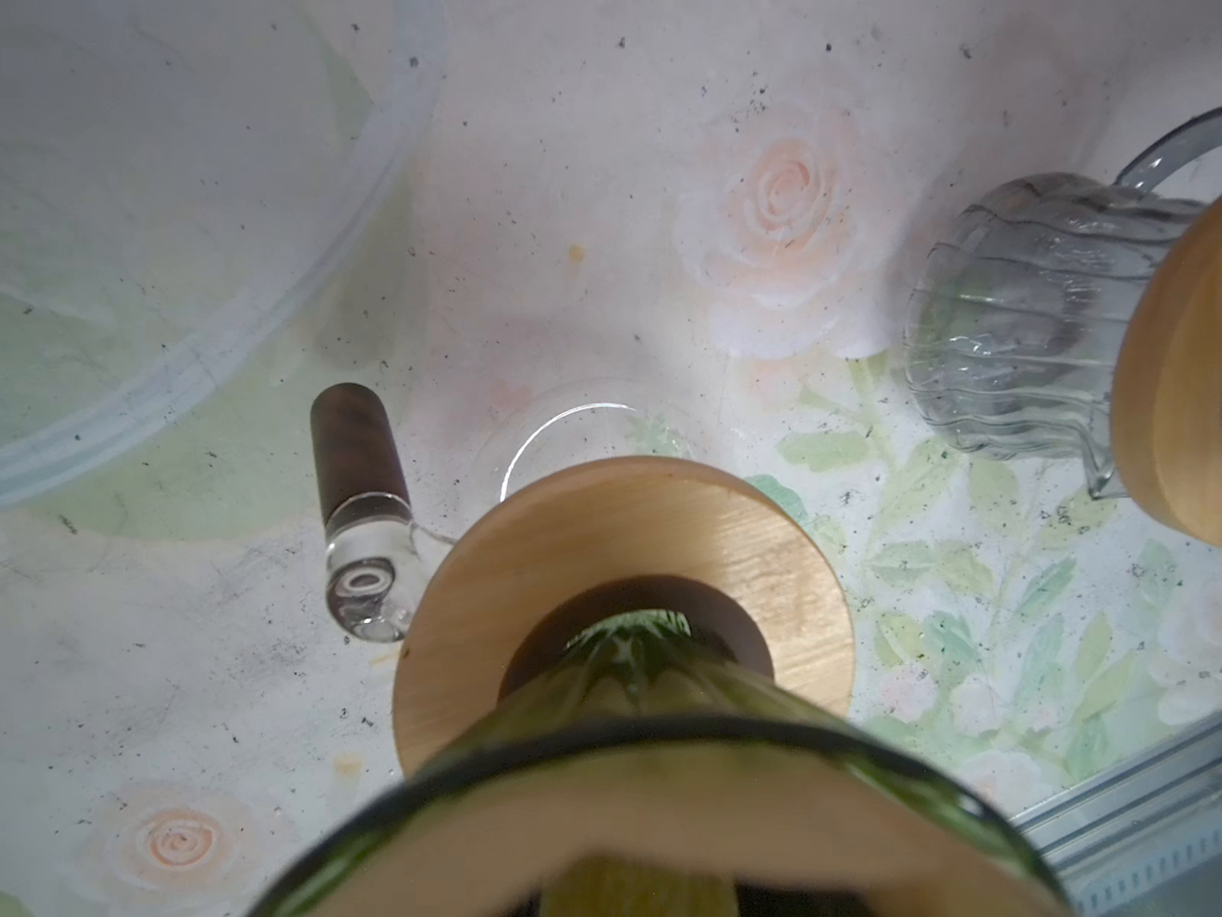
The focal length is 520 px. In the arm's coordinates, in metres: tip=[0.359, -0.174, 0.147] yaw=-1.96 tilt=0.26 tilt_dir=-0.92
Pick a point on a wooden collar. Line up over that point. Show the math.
Wooden collar: pixel (625, 548)
Where the gripper would land: (595, 485)
Error right in the picture ≈ -0.001 m
Error up in the picture ≈ 0.029 m (measured parallel to the ground, though from here the point appears below the landing spot)
Picture right, in the arm's axes = (cos(yaw), sin(yaw)) = (cos(-1.96), sin(-1.96)) = (-0.379, -0.925)
Picture up, in the arm's axes = (-sin(yaw), cos(yaw)) = (0.925, -0.379)
Move = error right × picture right + error up × picture up = -0.001 × (-0.379, -0.925) + 0.029 × (0.925, -0.379) = (0.027, -0.010) m
New position = tip + move = (0.359, -0.174) + (0.027, -0.010) = (0.386, -0.184) m
Distance to move = √(0.027² + (-0.010)²) = 0.029 m
Lined up to begin with (within 0.02 m)? 0.029 ≥ 0.02, so no
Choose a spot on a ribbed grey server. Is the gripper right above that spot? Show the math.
Ribbed grey server: pixel (1022, 318)
Where the gripper would land: (595, 485)
Error right in the picture ≈ 0.145 m
Error up in the picture ≈ 0.068 m
Picture right, in the arm's axes = (cos(yaw), sin(yaw)) = (cos(-1.96), sin(-1.96)) = (-0.379, -0.925)
Picture up, in the arm's axes = (-sin(yaw), cos(yaw)) = (0.925, -0.379)
Move = error right × picture right + error up × picture up = 0.145 × (-0.379, -0.925) + 0.068 × (0.925, -0.379) = (0.008, -0.160) m
New position = tip + move = (0.359, -0.174) + (0.008, -0.160) = (0.367, -0.334) m
Distance to move = √(0.008² + (-0.160)²) = 0.160 m
Lined up (within 0.02 m)? 0.160 ≥ 0.02, so no
